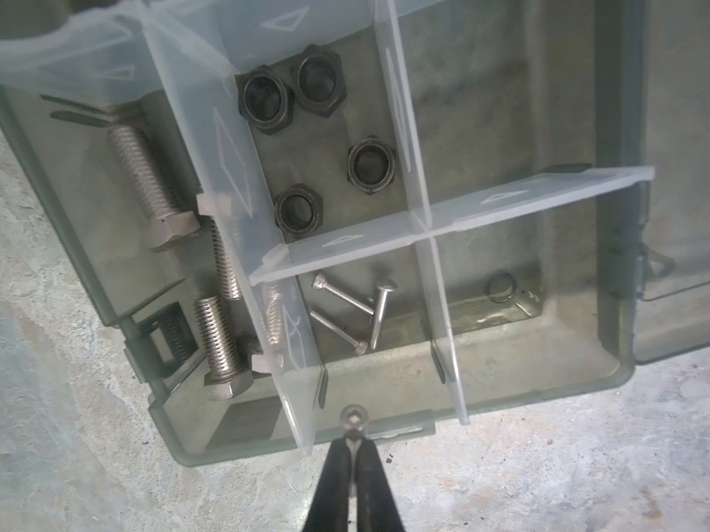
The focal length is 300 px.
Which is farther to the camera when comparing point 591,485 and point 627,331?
point 591,485

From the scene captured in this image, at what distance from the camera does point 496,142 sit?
13.5cm

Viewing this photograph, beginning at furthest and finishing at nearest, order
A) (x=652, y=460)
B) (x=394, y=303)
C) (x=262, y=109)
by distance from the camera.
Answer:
(x=652, y=460) → (x=394, y=303) → (x=262, y=109)

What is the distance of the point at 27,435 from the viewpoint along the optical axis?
0.634ft

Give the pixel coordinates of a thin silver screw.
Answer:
(354,421)

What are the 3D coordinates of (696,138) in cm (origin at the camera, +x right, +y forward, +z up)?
(14.8, 13.3, 5.1)

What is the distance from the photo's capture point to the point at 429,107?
133 mm

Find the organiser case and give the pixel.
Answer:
(538,391)

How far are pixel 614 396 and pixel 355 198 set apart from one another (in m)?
0.183

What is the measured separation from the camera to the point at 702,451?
17.7cm

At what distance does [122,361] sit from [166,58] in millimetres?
165

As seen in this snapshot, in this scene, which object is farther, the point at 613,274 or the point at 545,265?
the point at 545,265

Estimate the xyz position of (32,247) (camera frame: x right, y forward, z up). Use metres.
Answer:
(-0.173, 0.159, 0.009)

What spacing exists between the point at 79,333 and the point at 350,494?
0.186 meters

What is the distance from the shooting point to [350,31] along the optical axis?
12.4 centimetres

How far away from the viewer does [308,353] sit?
0.146 meters

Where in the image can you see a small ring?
(500,289)

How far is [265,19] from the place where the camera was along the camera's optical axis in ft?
0.333

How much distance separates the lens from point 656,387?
6.59 inches

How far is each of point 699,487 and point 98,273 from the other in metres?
0.350
